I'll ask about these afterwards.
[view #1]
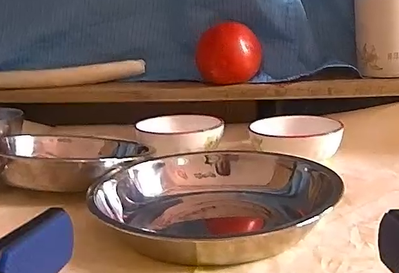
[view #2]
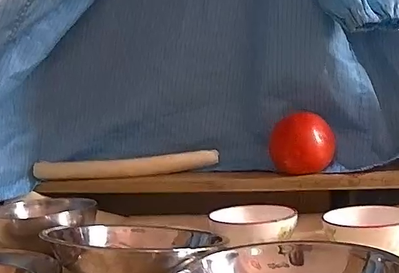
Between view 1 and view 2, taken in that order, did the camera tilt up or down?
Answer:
up
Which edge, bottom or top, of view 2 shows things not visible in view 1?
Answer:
top
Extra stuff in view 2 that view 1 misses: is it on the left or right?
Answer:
left
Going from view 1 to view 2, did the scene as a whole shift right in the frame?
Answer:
yes
